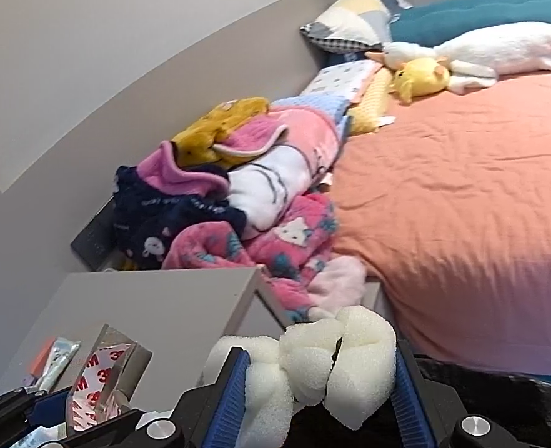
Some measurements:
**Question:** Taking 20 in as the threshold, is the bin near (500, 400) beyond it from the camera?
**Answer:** nope

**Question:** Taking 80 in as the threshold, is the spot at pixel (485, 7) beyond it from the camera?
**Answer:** nope

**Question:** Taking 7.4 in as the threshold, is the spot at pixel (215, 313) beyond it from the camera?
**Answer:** yep

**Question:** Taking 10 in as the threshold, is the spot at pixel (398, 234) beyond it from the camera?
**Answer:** yep

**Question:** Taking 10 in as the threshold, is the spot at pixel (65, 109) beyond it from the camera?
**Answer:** yep

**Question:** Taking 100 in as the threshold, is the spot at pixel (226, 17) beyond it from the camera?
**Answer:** nope

